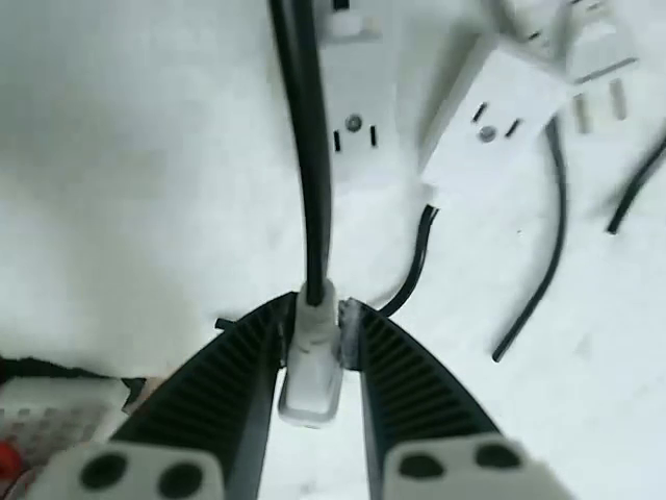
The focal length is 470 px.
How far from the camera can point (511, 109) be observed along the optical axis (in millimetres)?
147

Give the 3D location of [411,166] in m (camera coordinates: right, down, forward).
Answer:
(0.026, -0.032, 0.176)

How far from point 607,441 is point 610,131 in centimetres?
16.2

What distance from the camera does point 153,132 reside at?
170 mm

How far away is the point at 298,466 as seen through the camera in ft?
0.795

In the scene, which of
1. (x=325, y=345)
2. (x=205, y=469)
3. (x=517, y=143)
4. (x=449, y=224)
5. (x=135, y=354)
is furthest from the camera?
(x=135, y=354)

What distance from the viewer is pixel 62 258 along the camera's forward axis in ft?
0.628

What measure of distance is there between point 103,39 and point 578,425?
0.867 ft

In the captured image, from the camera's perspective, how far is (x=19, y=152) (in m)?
0.173

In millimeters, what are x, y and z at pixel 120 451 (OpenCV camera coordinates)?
(-35, 32, 75)

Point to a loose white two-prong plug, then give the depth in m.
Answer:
(595,57), 0.149 m

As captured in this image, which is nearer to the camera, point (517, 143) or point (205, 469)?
point (205, 469)

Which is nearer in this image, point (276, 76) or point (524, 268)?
point (276, 76)

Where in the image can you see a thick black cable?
(309, 156)

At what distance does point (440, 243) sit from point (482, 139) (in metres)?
0.048

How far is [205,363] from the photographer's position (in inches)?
4.05

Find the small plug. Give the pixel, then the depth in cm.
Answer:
(310, 369), 11.7 cm

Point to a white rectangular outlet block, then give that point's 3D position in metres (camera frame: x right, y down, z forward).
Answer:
(359, 104), at (0.005, -0.045, 0.146)

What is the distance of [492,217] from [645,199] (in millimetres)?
59

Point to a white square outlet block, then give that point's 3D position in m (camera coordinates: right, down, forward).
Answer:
(488, 129), at (0.049, -0.041, 0.159)

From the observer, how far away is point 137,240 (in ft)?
0.618

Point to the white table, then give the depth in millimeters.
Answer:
(126, 156), 174 millimeters

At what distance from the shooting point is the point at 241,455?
82 millimetres
